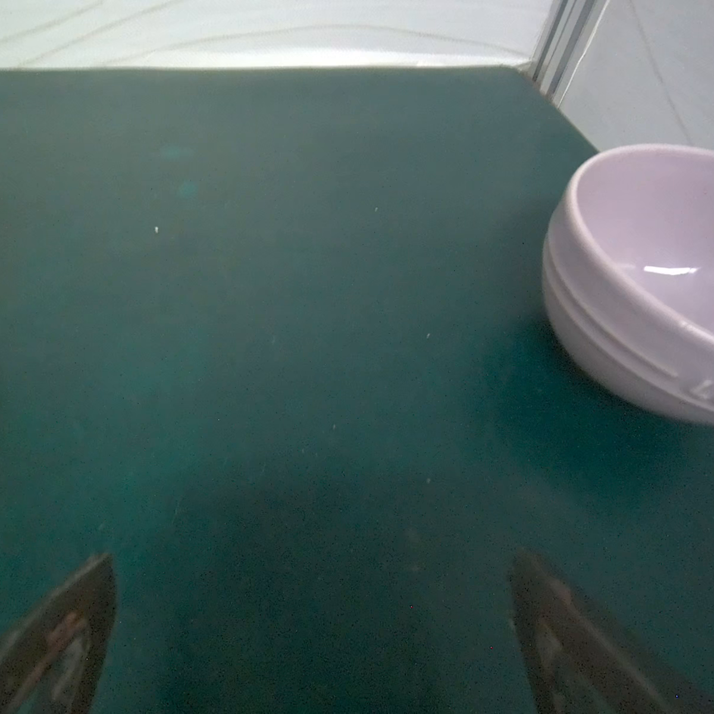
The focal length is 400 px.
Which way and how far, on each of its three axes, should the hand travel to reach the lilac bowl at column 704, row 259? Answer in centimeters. Right by 18.4 cm, up by 4.2 cm, forward by 12.0 cm.
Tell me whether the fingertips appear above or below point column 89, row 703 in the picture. Above.
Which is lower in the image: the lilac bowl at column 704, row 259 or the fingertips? The fingertips.
